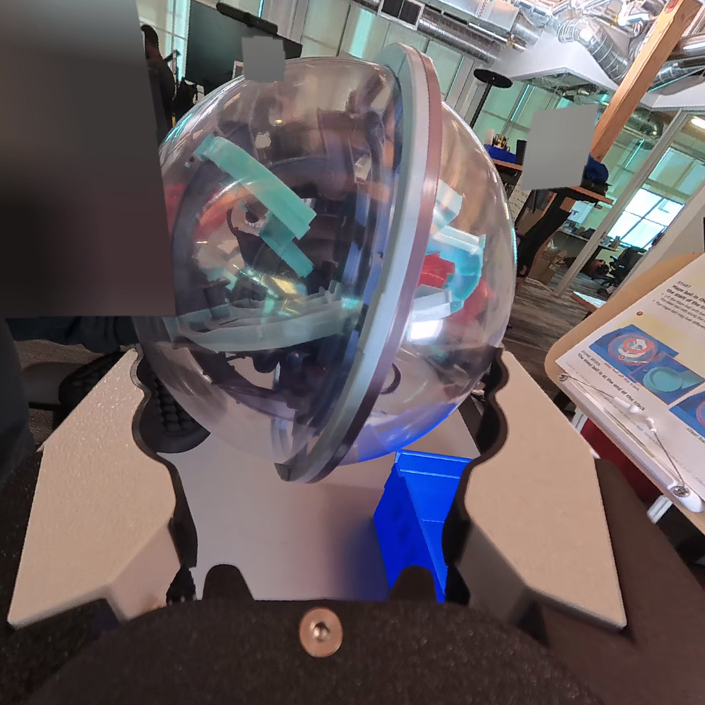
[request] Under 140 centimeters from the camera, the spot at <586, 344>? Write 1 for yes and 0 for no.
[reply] 1
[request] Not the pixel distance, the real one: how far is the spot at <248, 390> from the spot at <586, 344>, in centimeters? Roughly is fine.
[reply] ~58 centimeters.
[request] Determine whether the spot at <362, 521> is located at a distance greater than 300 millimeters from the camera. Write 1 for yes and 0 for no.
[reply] 1
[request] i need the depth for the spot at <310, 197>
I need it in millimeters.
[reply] ~102 millimeters.
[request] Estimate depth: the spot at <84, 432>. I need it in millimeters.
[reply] ~81 millimeters.
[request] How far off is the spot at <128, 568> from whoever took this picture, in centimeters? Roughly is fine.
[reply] ~6 centimeters.
